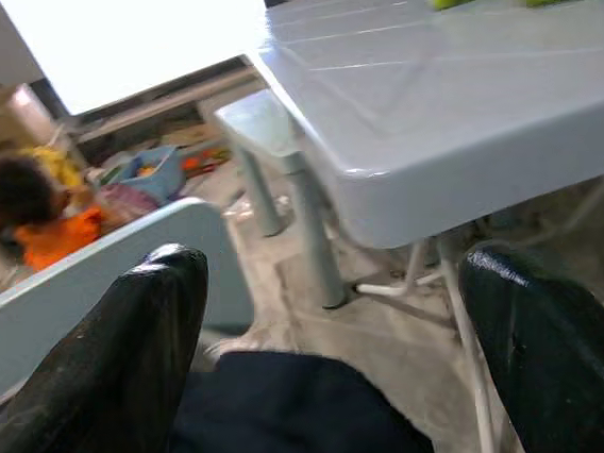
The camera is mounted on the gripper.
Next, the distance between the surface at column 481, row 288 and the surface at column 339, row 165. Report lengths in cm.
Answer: 12.0 cm.
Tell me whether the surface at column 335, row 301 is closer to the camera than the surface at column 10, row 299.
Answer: No.
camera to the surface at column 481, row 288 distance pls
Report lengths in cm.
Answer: 9.3 cm.
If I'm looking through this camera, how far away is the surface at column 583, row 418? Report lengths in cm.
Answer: 6.1 cm.
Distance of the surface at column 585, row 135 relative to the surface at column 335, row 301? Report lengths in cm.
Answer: 97.7 cm.
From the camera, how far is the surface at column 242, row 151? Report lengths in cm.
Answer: 128.3 cm.
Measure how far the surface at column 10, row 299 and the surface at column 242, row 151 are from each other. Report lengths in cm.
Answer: 91.6 cm.
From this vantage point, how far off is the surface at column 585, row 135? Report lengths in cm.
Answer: 19.7 cm.
